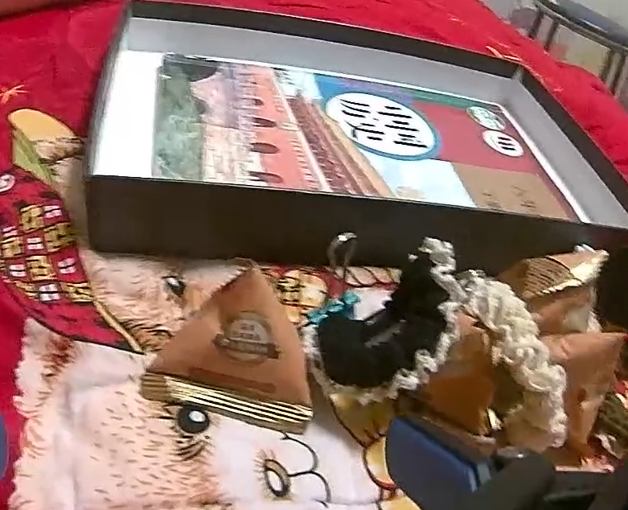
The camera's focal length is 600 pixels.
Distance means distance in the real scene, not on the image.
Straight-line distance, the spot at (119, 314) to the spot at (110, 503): 8.3 cm.
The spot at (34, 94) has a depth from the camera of 33.0 cm.
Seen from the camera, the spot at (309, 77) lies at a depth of 41.4 cm.
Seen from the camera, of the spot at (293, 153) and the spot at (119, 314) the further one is the spot at (293, 153).
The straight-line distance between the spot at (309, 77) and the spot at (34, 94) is 18.9 cm.
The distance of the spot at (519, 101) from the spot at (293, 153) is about 24.1 cm.
